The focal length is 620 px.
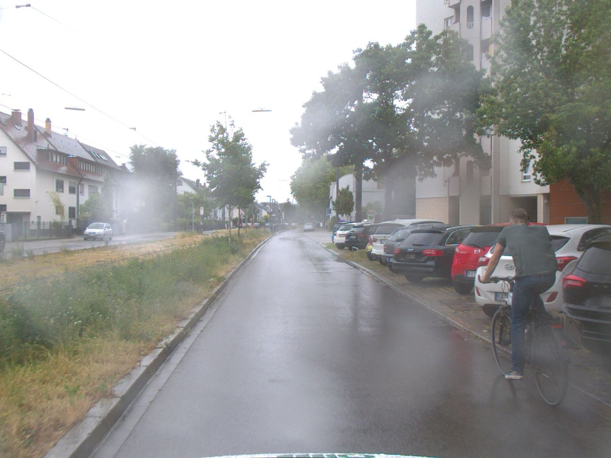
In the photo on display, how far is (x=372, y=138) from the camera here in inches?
1129

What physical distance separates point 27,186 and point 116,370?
60.2 m

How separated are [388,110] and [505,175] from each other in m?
21.3

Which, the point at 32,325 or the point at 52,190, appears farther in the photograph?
the point at 52,190

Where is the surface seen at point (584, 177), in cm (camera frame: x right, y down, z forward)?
(986, -172, 2196)

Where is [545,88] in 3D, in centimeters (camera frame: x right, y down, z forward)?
(803, -448, 2082)

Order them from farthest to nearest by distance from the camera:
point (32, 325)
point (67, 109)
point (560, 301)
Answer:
1. point (67, 109)
2. point (32, 325)
3. point (560, 301)

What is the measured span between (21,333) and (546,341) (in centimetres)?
522

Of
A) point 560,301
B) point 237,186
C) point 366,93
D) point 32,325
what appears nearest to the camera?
point 560,301

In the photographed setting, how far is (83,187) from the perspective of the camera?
7367cm

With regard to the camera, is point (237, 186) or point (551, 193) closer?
point (551, 193)

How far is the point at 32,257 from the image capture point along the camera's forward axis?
25438 mm

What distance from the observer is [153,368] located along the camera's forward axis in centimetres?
626

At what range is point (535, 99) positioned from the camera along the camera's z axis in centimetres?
2120

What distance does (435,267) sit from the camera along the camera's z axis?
1478cm

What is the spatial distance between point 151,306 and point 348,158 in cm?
2413

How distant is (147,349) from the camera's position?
22.6 ft

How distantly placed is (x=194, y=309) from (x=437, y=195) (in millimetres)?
39794

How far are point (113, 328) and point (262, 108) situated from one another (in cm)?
3393

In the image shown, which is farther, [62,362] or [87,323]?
[87,323]

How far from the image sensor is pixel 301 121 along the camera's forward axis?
31619 millimetres

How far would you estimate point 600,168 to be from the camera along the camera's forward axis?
2082cm

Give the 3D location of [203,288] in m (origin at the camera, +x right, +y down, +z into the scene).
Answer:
(-2.08, 1.16, 12.60)
